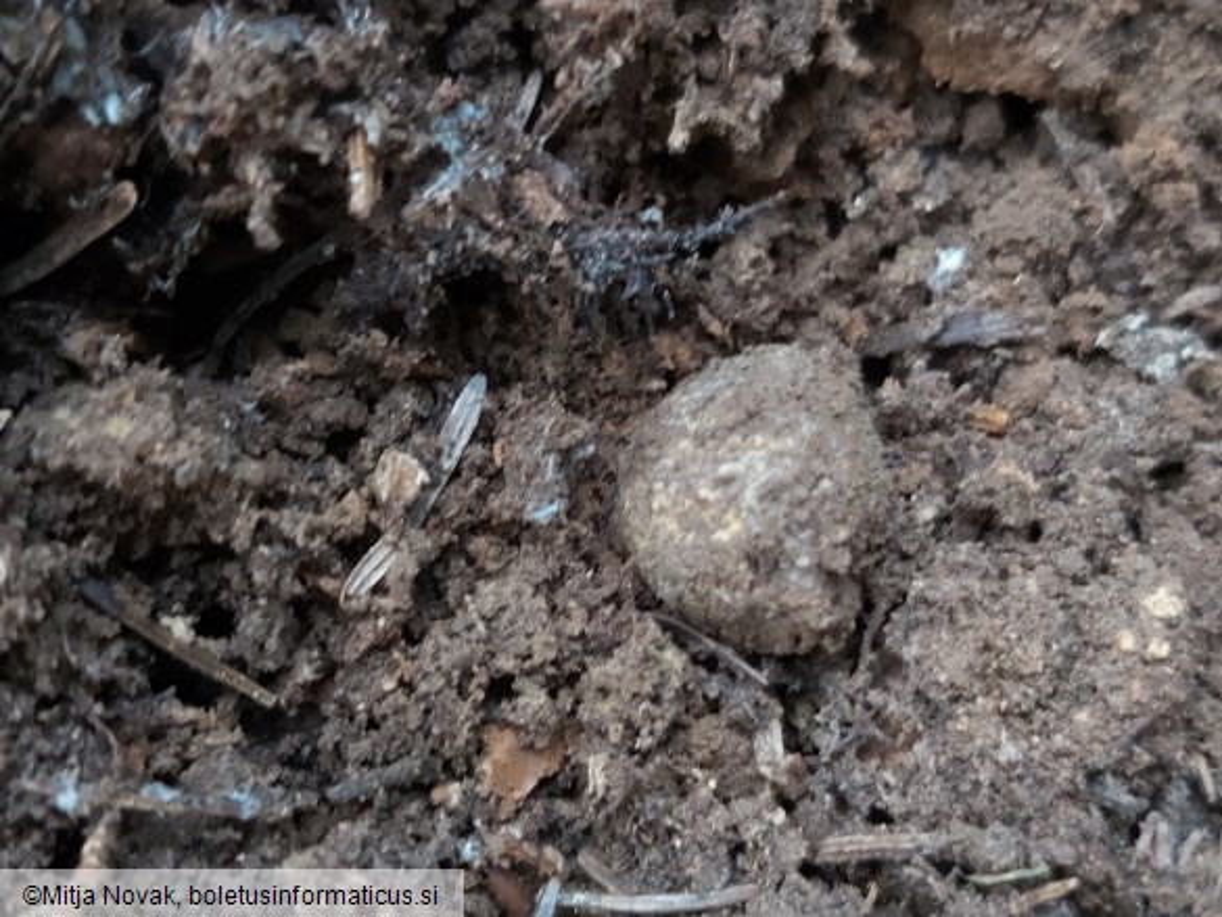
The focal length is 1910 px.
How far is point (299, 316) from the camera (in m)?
0.155
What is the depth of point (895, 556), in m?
0.159
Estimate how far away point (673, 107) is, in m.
0.160
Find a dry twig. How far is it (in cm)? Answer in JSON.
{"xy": [176, 644], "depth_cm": 14.7}
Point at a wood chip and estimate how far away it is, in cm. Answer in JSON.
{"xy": [519, 763], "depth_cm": 15.4}
